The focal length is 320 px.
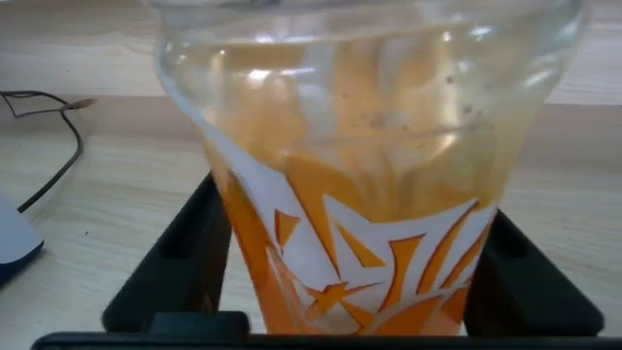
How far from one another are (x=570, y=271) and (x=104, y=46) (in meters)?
0.58

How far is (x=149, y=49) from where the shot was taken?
1.437 feet

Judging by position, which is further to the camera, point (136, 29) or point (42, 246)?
point (136, 29)

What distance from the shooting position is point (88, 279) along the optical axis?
19.8 centimetres

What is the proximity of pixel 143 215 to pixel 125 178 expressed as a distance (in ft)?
0.24

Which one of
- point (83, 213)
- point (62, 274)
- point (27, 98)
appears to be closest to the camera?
point (62, 274)

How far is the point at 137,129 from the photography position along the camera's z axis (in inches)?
15.00

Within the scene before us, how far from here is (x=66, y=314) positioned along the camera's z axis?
0.587 feet

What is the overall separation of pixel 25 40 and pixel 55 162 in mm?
321

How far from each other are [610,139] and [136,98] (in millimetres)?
569

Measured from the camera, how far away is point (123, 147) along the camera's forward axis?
0.35 m

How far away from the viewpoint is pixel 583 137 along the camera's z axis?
269 mm

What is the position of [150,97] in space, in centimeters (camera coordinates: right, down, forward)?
(-24.1, -11.9, 47.9)

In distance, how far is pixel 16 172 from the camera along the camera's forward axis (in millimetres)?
331

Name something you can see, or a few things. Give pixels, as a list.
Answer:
- orange-labelled clear bottle [368, 194]

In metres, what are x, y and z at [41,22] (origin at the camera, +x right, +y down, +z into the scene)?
(-0.404, -0.232, 0.475)

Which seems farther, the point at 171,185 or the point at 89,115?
the point at 89,115

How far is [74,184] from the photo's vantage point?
0.988ft
